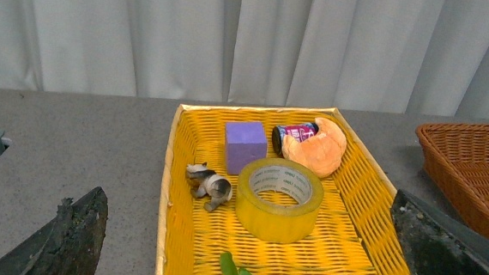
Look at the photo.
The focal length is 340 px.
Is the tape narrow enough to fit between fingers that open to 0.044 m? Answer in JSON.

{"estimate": false}

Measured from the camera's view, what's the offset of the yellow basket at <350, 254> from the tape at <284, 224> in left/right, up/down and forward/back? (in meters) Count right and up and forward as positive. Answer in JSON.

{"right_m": 0.082, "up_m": -0.039, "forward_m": 0.009}

